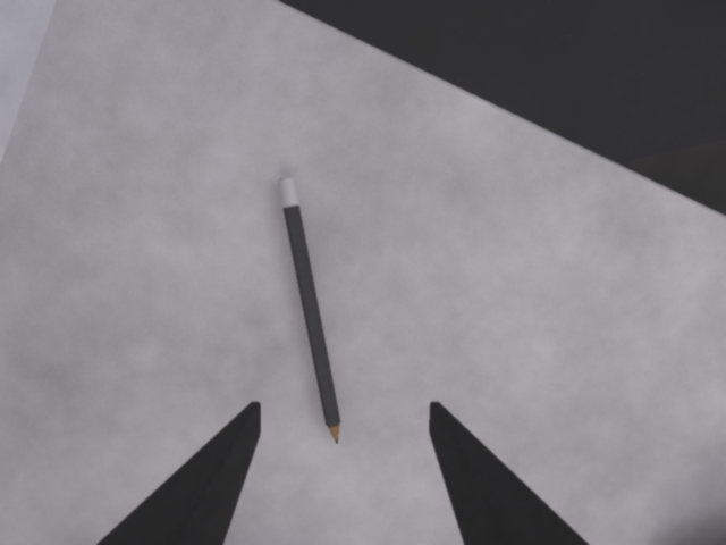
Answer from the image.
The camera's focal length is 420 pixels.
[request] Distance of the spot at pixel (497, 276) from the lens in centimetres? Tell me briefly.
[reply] I'd say 22.9 centimeters.
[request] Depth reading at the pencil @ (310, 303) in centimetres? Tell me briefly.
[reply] 21.9 centimeters, roughly.
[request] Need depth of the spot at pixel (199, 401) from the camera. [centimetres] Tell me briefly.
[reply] The depth is 23.2 centimeters.
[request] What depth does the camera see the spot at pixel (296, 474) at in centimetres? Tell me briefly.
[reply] Around 23.9 centimeters.
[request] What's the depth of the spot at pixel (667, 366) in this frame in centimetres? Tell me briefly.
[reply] About 23.9 centimeters.
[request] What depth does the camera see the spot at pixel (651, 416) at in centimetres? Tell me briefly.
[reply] Roughly 24.2 centimeters from the viewpoint.
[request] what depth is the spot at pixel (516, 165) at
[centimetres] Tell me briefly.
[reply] Estimated at 22.2 centimeters.
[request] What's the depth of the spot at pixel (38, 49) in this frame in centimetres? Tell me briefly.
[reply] Looks like 20.6 centimeters.
